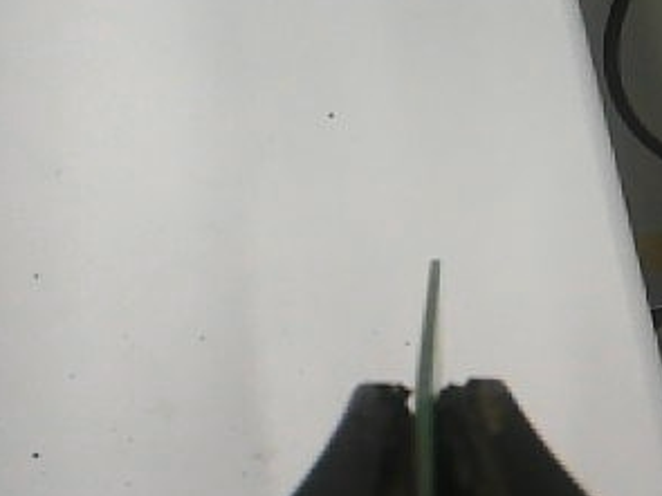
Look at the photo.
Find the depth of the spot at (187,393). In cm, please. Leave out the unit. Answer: 29.1
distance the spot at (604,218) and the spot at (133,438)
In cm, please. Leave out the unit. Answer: 14.3
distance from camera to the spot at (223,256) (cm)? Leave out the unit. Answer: 30.6
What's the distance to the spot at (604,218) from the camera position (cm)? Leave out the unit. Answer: 31.2
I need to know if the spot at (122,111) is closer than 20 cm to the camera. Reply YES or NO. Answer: NO.
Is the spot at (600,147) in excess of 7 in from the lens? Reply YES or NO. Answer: YES.
